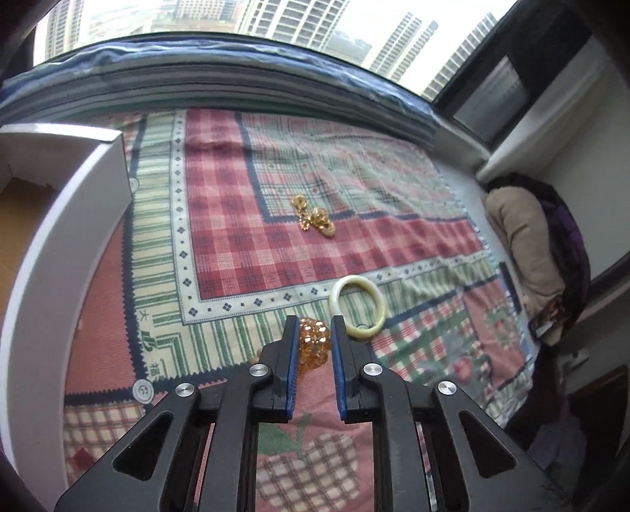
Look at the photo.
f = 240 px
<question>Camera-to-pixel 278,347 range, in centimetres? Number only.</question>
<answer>9.4</answer>
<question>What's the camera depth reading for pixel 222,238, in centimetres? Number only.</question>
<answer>26.3</answer>
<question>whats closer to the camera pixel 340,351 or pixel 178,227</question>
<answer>pixel 340,351</answer>
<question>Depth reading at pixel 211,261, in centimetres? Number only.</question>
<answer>24.5</answer>
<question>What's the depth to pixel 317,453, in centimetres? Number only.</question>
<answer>18.8</answer>
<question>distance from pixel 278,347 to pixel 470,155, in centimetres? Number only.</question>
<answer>108.4</answer>
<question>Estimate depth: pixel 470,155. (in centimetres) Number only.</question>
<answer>79.3</answer>
